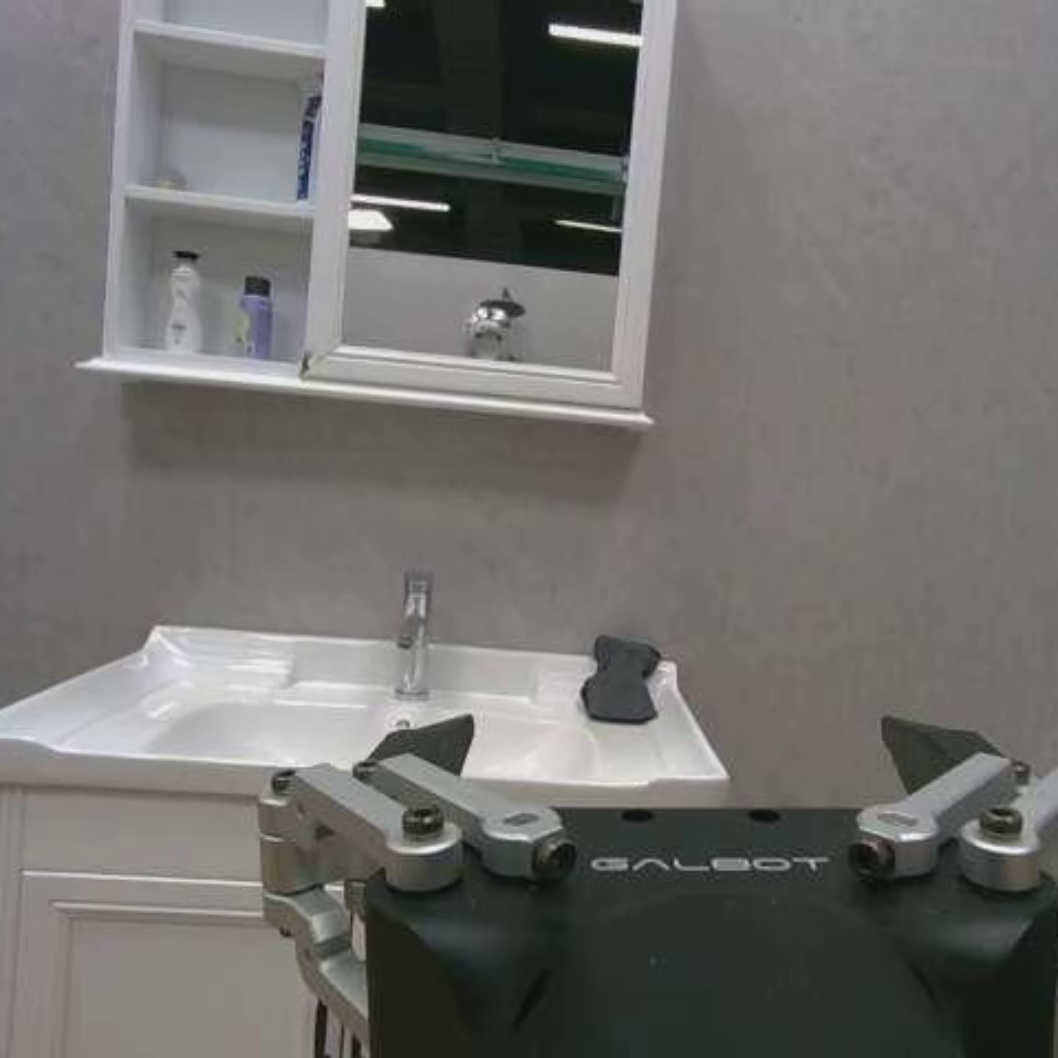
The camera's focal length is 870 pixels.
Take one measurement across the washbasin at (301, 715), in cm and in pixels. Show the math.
True size ≈ 79.4 cm
Opposite edges: (20, 702), (701, 735)
Apparent size = sqrt((701 - 20)^2 + (735 - 702)^2) = 682 px
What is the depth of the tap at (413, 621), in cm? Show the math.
True size ≈ 19.5 cm
Opposite edges: (411, 699), (416, 569)
Apparent size = sqrt((416 - 411)^2 + (699 - 569)^2) = 130 px
Distance = focal length * true size / apparent size = 870 * 19.5 / 130 = 130.5 cm
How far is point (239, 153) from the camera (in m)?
1.26
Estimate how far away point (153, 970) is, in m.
0.69
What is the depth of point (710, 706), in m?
1.40
